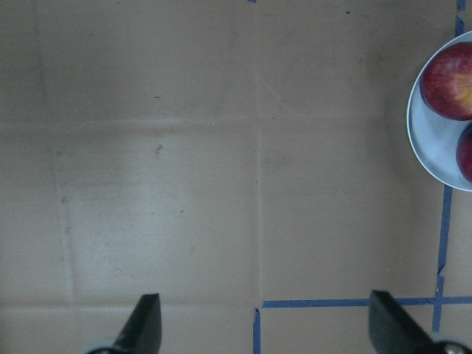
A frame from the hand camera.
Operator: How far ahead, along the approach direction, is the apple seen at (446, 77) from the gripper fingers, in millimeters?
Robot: 192 millimeters
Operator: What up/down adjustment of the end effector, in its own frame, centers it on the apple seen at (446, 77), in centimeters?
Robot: Up 13.5 centimeters
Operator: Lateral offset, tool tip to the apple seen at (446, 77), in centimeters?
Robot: Right 19.3 centimeters
